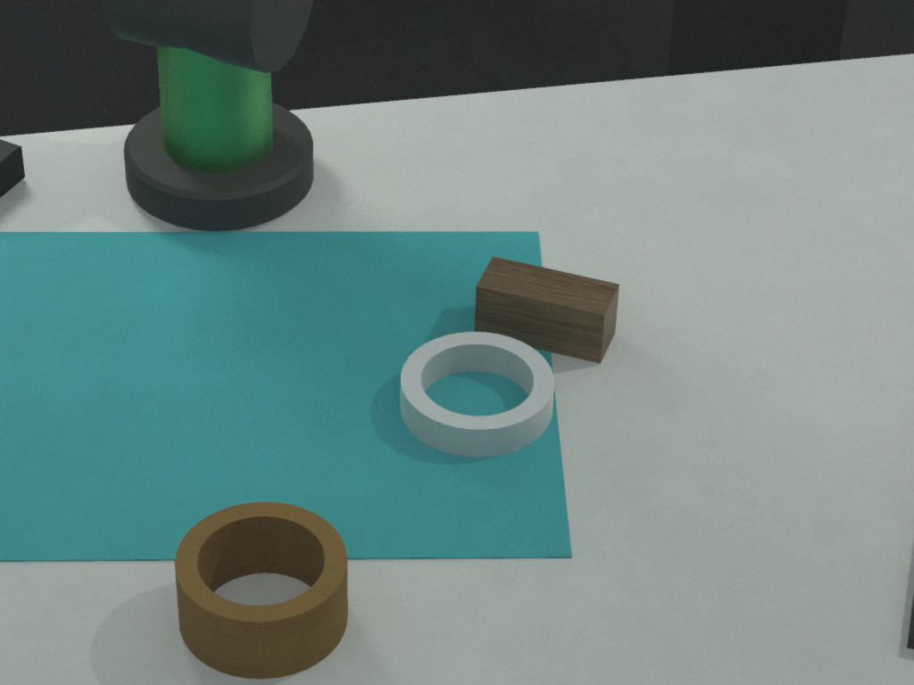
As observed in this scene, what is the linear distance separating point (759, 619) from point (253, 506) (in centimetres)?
31.7

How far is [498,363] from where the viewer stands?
158.2 cm

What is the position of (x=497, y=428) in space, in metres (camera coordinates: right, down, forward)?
(0.027, 0.056, 1.507)

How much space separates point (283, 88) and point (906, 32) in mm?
936

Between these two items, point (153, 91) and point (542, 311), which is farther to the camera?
point (153, 91)

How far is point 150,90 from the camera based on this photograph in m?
3.268

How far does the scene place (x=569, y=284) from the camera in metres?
1.600

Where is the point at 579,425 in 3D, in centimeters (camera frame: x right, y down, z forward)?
(8.2, 5.5, 155.0)

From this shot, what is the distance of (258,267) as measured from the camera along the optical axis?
1.678 meters

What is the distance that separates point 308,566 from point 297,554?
1.0 centimetres

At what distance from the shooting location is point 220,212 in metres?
1.697

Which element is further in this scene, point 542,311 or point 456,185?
point 456,185

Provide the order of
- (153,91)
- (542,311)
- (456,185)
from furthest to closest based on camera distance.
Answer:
(153,91), (456,185), (542,311)

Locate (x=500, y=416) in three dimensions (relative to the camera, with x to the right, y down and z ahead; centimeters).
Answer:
(2.8, 4.9, 151.6)

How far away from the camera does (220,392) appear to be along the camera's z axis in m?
1.566

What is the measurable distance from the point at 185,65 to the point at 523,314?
0.307m

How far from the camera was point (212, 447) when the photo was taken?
152.2 cm

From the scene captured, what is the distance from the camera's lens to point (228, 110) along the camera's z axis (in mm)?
1679

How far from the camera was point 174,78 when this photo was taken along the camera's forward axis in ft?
5.481

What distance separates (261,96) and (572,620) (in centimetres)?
50.0

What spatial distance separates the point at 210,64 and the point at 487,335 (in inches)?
11.25

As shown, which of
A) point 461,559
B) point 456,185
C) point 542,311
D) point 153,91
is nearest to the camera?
point 461,559
